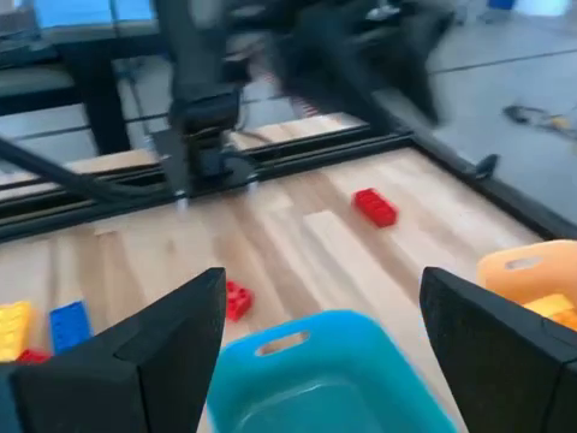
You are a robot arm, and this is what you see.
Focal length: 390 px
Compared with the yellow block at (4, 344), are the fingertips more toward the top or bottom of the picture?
The fingertips are nearer the top of the picture than the yellow block at (4, 344).
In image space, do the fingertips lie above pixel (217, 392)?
Yes.
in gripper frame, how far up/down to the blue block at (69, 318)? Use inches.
Move 6.6in down.
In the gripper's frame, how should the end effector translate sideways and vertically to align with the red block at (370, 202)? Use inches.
In the end effector's frame, pointing the fingers straight at the red block at (370, 202) calls for a shift of 4.0in to the right and 4.4in down.
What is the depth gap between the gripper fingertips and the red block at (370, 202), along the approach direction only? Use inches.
It's 16.3in.
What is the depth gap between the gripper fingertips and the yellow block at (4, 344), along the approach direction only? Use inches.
It's 7.5in.
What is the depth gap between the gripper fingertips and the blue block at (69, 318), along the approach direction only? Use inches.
It's 8.7in.
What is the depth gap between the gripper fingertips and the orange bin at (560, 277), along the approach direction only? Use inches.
It's 10.2in.
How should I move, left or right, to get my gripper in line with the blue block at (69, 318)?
Easy: left.
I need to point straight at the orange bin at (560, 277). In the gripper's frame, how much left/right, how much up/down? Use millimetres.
It's 272mm to the right and 143mm down in the gripper's frame.
